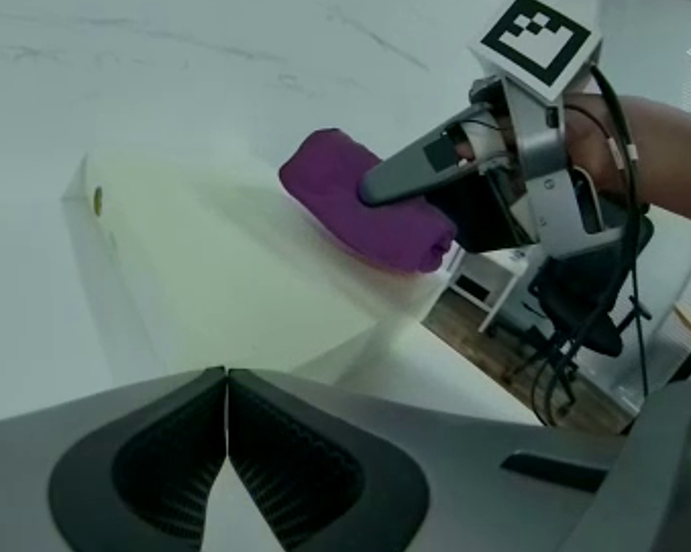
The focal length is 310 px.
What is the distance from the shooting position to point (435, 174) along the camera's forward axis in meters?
0.209

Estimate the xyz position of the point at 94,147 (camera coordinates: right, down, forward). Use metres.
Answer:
(-0.277, -0.145, 0.250)

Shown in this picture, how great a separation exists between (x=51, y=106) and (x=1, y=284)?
20.2cm

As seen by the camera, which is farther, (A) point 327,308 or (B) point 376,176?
(B) point 376,176

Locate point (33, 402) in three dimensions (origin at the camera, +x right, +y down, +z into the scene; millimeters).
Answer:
(-159, 81, 108)

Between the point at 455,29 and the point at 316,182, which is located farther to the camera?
the point at 455,29

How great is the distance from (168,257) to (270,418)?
0.417 feet

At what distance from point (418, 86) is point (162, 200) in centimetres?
72.0

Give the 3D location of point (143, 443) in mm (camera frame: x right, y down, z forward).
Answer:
(-45, 44, 61)

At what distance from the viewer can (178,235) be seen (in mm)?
191

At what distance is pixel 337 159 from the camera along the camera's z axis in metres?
0.250

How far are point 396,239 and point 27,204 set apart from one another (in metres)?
0.382

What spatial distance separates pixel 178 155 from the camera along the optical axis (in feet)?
1.124

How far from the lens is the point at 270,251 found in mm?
223

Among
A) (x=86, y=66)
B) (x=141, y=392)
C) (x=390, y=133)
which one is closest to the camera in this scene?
(x=141, y=392)

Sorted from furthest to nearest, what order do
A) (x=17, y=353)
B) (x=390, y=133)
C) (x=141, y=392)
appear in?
(x=390, y=133)
(x=17, y=353)
(x=141, y=392)

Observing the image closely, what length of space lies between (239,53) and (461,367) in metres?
0.446

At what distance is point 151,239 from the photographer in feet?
0.569

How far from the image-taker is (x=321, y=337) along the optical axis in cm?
17.1

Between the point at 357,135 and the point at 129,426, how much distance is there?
0.658m

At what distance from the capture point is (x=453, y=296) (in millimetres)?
2329

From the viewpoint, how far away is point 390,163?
0.223 meters

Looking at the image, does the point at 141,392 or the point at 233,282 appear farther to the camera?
the point at 233,282
